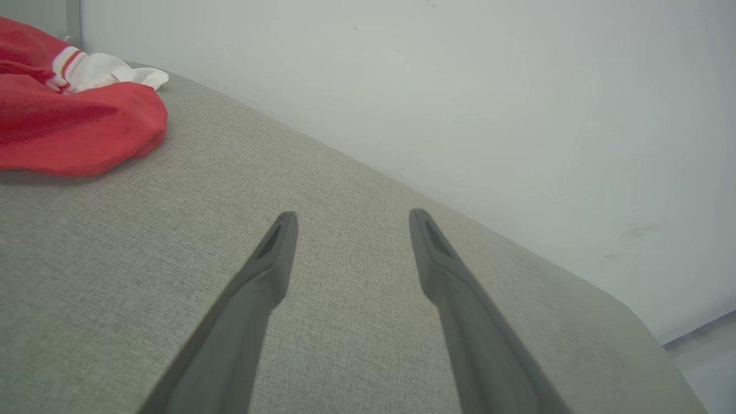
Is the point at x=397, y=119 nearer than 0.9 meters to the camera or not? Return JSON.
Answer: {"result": true}
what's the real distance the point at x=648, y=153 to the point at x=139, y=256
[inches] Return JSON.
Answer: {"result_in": 34.4}
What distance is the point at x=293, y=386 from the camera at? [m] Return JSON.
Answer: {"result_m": 0.182}
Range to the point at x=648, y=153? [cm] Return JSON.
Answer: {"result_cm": 57.3}
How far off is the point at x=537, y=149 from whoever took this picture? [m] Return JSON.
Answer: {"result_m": 0.602}
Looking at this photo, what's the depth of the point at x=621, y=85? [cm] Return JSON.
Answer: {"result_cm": 51.5}
